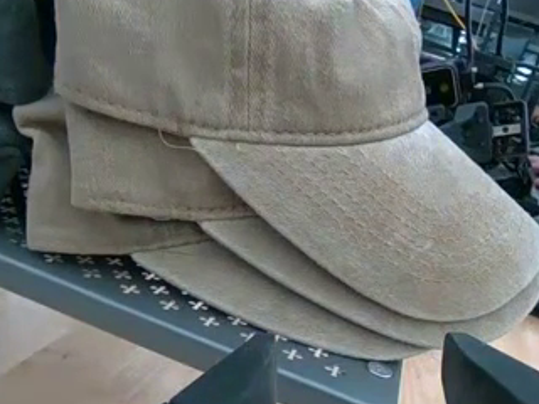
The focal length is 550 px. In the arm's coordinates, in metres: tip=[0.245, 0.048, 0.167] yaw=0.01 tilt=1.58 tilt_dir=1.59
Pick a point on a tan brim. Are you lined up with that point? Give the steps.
Tan brim: at (391, 209)
Spot straight below the gripper: below the picture
Error right in the picture ≈ 0.018 m
Error up in the picture ≈ 0.099 m
Picture right, in the arm's axes = (cos(yaw), sin(yaw)) = (cos(0.01), sin(0.01)) = (1.000, 0.010)
Picture up, in the arm's axes = (-sin(yaw), cos(yaw)) = (-0.010, 1.000)
Move = error right · picture right + error up · picture up = 0.018 · (1.000, 0.010) + 0.099 · (-0.010, 1.000) = (0.017, 0.099) m
Target = tip + move = (0.245, 0.048) + (0.017, 0.099) = (0.262, 0.147) m
Length of the move = √(0.017² + 0.099²) = 0.100 m
Lined up (within 0.02 m)? 0.100 ≥ 0.02, so no
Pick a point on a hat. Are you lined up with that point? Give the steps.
Hat: at (241, 58)
Spot straight below the gripper: below the picture
Error right in the picture ≈ -0.047 m
Error up in the picture ≈ 0.088 m
Picture right, in the arm's axes = (cos(yaw), sin(yaw)) = (cos(0.01), sin(0.01)) = (1.000, 0.010)
Picture up, in the arm's axes = (-sin(yaw), cos(yaw)) = (-0.010, 1.000)
Move = error right · picture right + error up · picture up = -0.047 · (1.000, 0.010) + 0.088 · (-0.010, 1.000) = (-0.048, 0.088) m
Target = tip + move = (0.245, 0.048) + (-0.048, 0.088) = (0.197, 0.136) m
Length of the move = √((-0.048)² + 0.088²) = 0.100 m
Lined up (within 0.02 m)? 0.100 ≥ 0.02, so no
